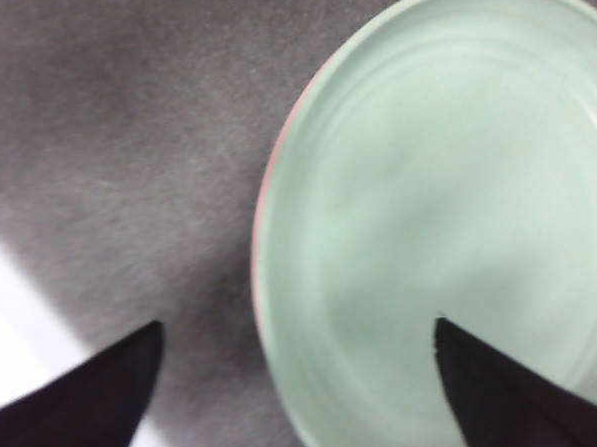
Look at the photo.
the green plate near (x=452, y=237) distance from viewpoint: 0.198 m
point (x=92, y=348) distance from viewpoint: 0.170 m
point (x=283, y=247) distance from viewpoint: 0.168 m
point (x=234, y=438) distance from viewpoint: 0.184 m
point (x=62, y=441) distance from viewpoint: 0.078 m
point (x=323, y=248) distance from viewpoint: 0.179 m
